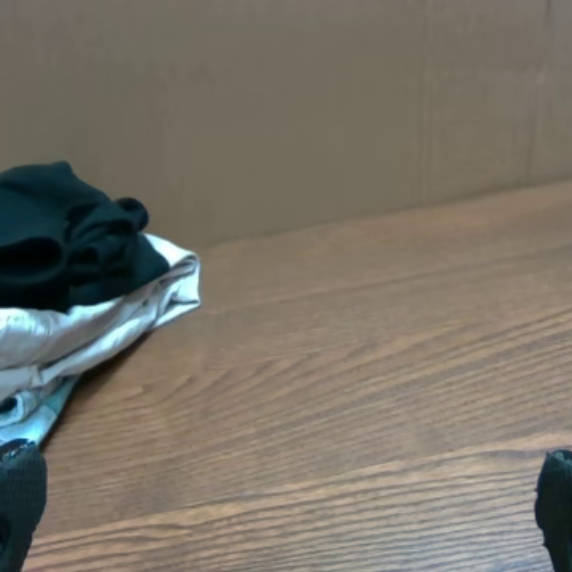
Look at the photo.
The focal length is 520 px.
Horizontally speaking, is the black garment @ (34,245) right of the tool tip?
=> nope
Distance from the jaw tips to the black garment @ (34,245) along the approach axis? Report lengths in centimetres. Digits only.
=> 24.5
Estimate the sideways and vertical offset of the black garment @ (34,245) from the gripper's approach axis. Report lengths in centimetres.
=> 17.2 to the left, 5.2 down
